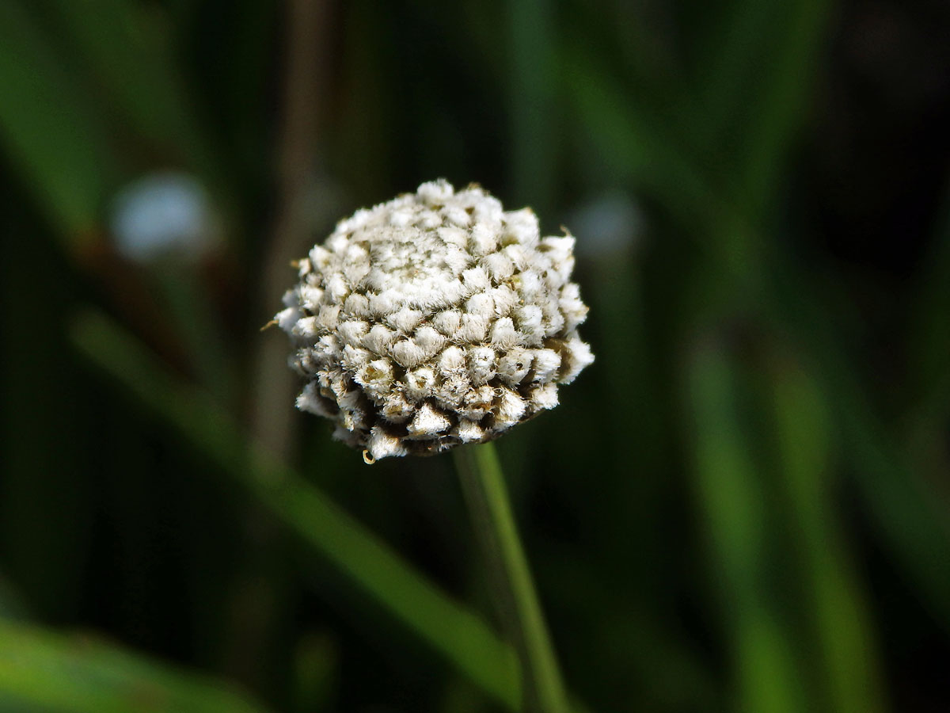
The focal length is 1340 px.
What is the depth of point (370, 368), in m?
0.054
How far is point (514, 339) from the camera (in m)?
0.054
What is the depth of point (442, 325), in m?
0.054
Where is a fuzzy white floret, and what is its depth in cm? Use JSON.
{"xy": [435, 322], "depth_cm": 5.4}
